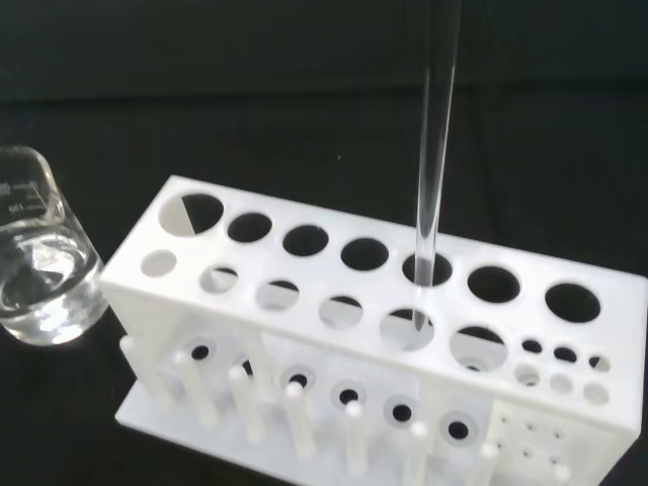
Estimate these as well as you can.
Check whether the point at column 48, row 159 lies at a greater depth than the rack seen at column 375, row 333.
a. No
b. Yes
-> b.
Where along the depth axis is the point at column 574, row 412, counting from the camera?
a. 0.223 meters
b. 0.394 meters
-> a.
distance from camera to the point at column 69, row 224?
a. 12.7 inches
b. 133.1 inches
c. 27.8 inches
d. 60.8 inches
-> a.
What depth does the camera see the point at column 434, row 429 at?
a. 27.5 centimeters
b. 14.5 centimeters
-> a.
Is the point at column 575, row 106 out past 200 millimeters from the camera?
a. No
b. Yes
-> b.
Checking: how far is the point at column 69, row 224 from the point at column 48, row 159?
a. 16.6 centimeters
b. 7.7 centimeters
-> a.
